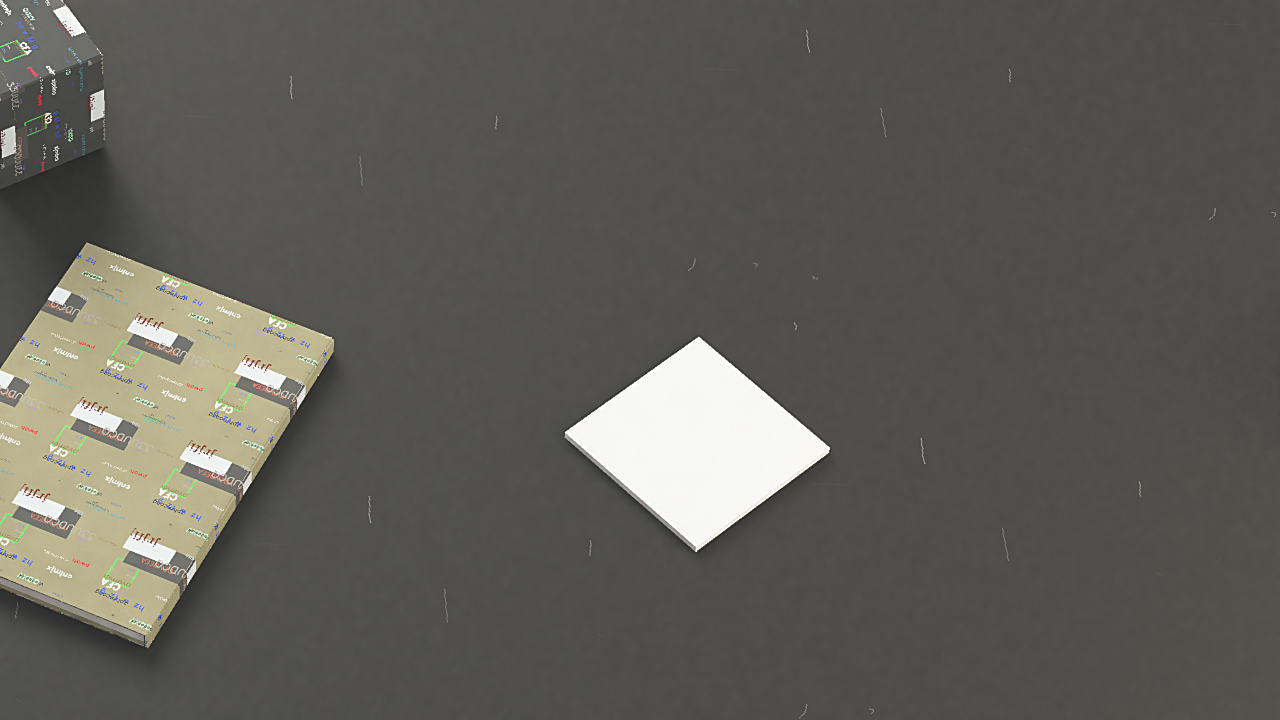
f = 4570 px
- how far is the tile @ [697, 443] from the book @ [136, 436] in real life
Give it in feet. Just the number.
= 0.9
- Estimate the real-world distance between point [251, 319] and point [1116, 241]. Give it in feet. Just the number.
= 1.5
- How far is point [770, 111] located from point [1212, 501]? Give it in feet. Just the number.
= 1.1
